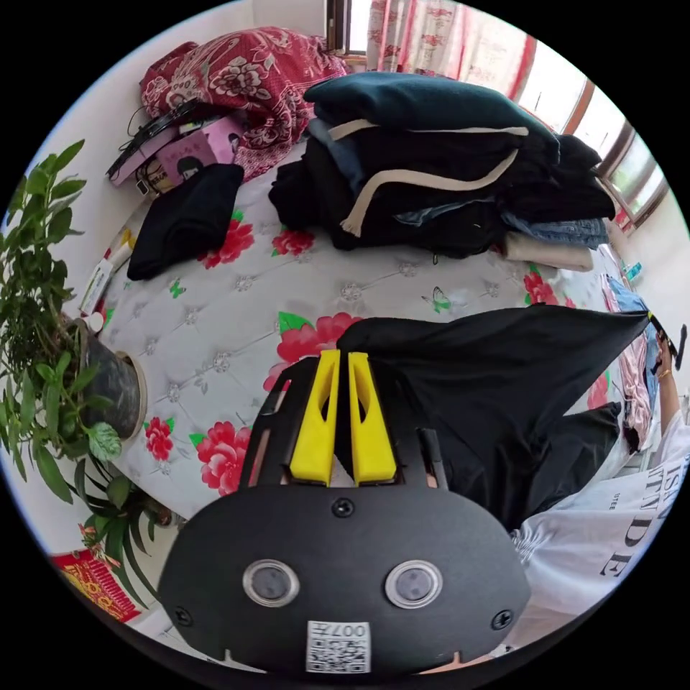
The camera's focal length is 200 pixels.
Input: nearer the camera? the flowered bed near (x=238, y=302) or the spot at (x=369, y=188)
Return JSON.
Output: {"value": "spot at (x=369, y=188)"}
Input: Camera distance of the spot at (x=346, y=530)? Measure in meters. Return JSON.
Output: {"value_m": 0.040}
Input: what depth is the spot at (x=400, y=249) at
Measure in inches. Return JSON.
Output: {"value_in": 13.2}
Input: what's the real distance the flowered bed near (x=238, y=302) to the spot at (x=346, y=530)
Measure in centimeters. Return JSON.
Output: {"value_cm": 33.6}
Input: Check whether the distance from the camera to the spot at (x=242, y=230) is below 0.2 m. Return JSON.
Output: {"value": false}
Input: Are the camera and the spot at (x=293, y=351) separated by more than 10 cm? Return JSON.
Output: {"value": true}
